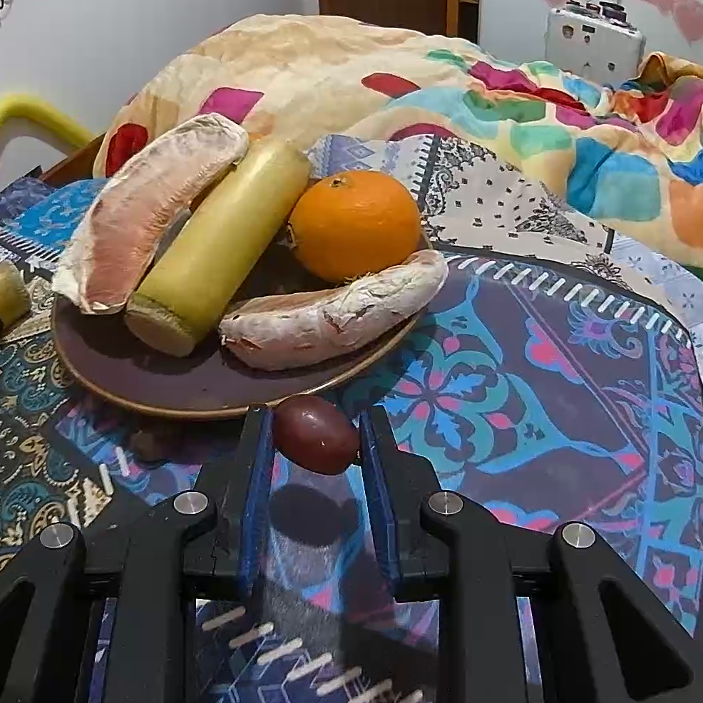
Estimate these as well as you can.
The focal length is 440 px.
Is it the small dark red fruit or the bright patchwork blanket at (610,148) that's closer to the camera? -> The small dark red fruit
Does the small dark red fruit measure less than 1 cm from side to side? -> No
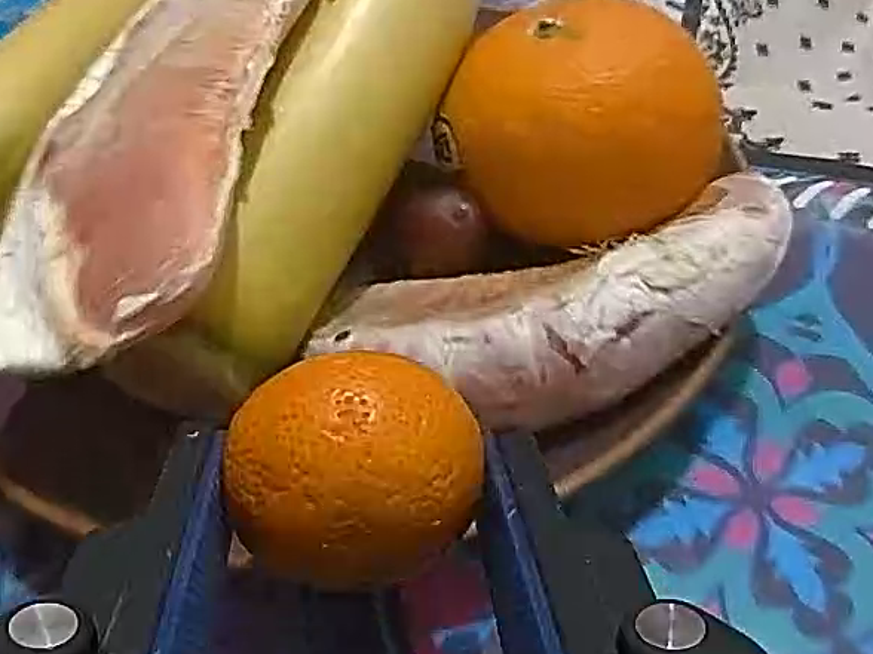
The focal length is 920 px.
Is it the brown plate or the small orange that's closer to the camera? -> The small orange
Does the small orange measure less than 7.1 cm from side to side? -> Yes
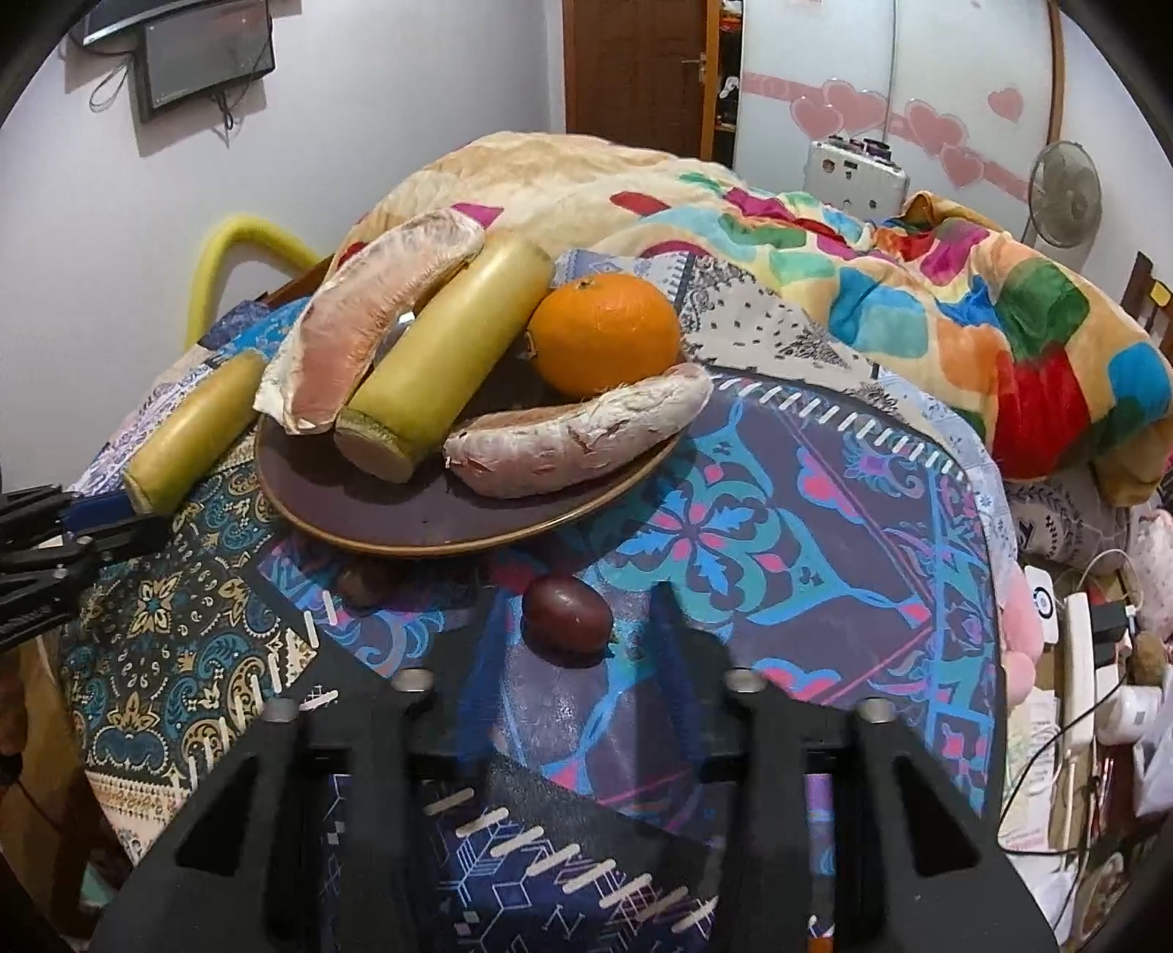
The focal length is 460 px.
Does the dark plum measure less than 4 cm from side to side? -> Yes
